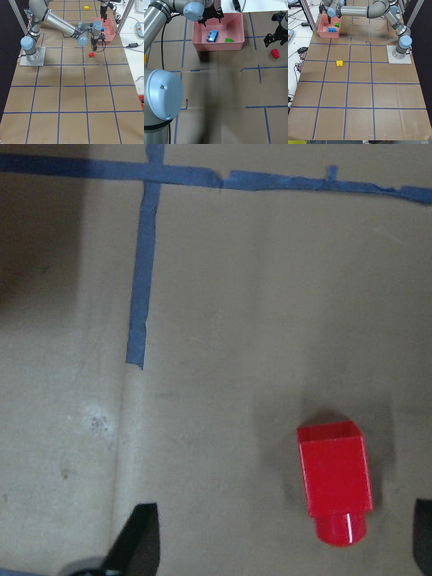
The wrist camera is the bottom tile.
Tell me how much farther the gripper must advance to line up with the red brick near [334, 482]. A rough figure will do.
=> Roughly 38 millimetres.
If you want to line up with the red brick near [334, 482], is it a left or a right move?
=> Right, judging by the image.
